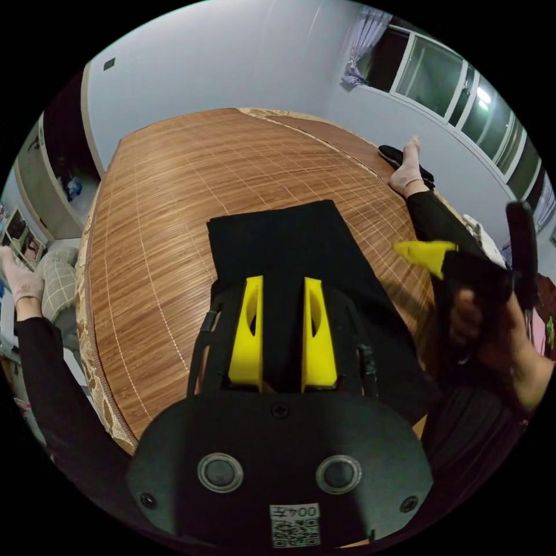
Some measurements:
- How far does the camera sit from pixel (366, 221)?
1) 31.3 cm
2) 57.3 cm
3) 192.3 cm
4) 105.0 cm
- 1
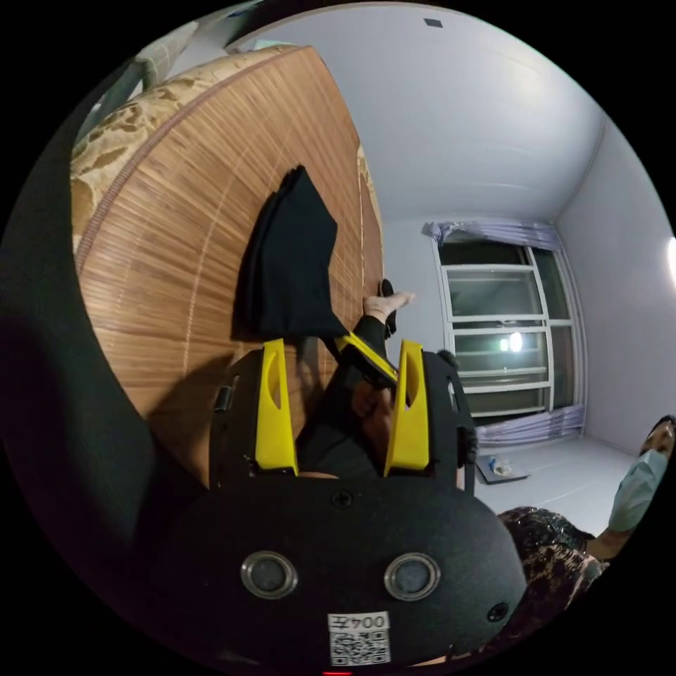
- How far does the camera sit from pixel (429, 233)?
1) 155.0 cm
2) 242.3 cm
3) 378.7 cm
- 2
